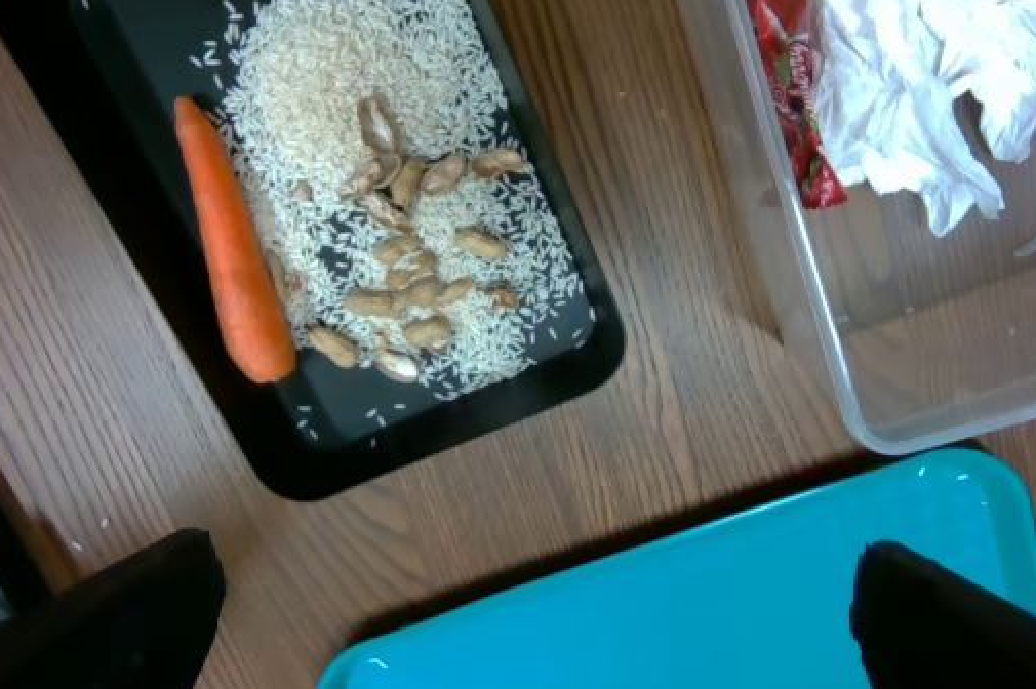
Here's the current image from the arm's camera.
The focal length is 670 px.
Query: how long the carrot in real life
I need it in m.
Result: 0.133
